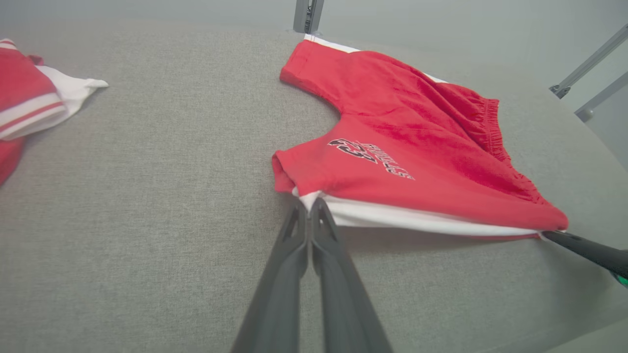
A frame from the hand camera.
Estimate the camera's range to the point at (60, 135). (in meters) I'd estimate 0.205m.
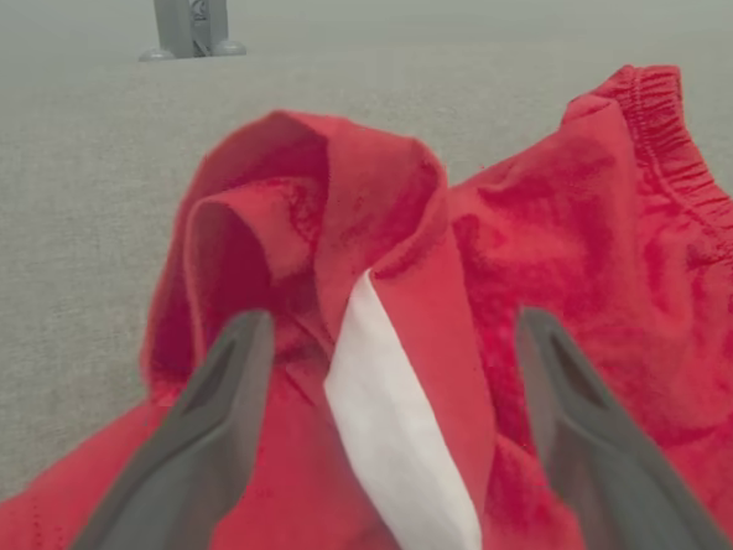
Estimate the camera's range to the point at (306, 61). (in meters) I'd estimate 0.375m.
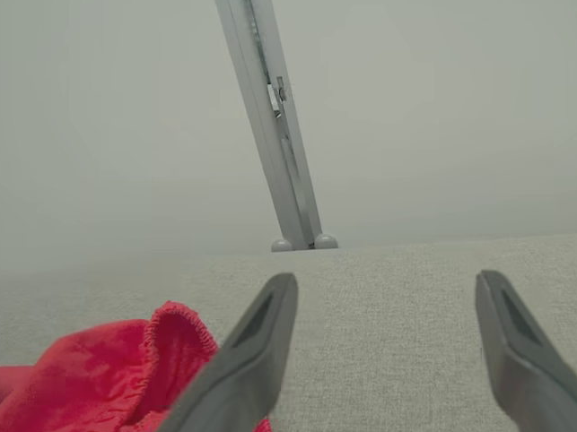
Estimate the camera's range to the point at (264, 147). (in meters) I'd estimate 0.720m.
